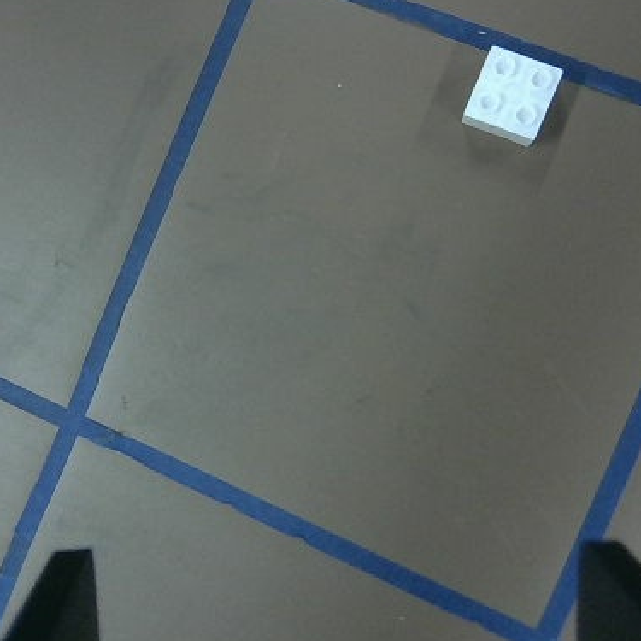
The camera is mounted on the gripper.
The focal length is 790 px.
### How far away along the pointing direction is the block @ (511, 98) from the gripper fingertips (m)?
Still 0.191 metres.

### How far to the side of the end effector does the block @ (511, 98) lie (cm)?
Probably 8.8 centimetres to the right.

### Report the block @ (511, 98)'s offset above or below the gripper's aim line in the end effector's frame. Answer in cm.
You'd move 11.4 centimetres up.

